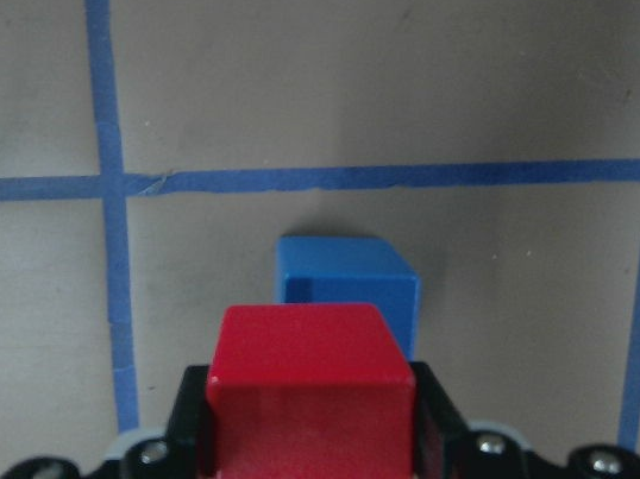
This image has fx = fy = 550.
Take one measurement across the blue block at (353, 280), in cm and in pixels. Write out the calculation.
True size ≈ 6.1 cm
Edges: (276, 247), (418, 309)
Apparent size = √((418 − 276)² + (309 − 247)²) = 155 px
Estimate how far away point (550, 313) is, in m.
0.25
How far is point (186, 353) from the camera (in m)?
0.25
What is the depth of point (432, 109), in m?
0.23
